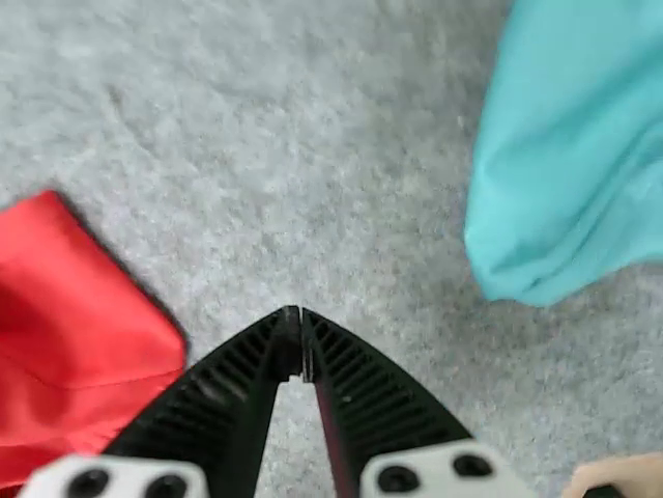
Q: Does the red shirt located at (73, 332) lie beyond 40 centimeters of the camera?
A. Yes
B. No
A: B
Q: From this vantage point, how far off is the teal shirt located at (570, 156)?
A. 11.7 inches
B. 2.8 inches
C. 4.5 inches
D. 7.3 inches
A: D
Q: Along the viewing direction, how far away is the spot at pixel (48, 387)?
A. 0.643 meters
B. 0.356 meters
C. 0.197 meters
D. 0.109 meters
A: C
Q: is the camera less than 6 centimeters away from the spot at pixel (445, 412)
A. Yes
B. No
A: B
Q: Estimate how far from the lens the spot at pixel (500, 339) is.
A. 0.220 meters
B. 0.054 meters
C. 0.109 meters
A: A
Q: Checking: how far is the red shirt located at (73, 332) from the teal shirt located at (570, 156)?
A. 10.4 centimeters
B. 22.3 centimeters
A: B
